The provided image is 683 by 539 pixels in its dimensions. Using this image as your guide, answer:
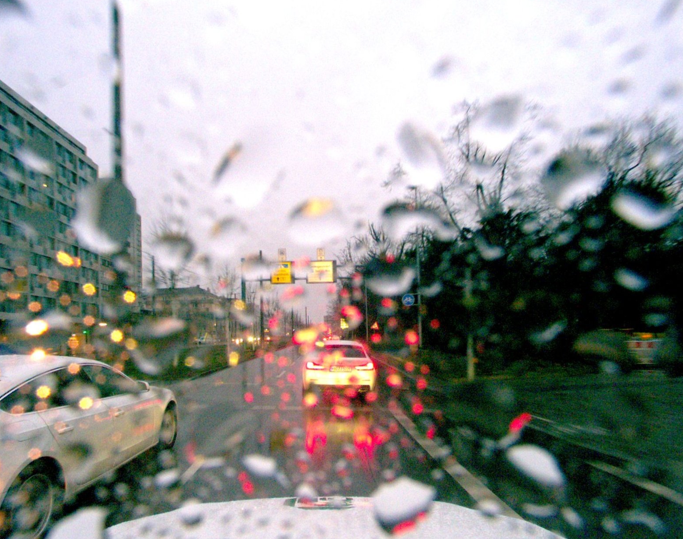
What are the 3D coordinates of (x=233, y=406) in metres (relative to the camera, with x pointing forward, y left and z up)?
(9.14, 2.44, -3.03)

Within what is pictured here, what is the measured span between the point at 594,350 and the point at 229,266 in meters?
23.8

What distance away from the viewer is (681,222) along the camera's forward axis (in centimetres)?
3758

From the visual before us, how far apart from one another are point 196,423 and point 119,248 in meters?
6.81

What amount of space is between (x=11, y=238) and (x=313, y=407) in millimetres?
10042

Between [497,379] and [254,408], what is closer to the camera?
[254,408]

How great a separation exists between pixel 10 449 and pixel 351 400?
296 inches

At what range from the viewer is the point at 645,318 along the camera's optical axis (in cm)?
4180

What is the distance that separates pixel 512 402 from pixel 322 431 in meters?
4.76

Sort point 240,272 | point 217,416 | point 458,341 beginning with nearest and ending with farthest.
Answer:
1. point 217,416
2. point 458,341
3. point 240,272

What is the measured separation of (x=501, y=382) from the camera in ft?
46.0

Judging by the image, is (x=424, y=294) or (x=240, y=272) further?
(x=240, y=272)

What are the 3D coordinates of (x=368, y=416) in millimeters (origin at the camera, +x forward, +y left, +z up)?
(9346, -610, -3292)

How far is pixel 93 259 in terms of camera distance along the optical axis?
28.7ft

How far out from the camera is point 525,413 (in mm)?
8740

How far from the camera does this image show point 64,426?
3.27m

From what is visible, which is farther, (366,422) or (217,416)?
(366,422)

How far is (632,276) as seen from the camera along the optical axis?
138ft

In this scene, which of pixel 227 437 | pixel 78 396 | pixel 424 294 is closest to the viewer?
pixel 78 396

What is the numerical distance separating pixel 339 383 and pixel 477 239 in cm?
1803

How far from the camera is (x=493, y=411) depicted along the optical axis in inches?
358

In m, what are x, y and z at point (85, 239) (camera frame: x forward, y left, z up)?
(8.70, 5.31, 0.62)

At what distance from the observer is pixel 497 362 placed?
16545 mm
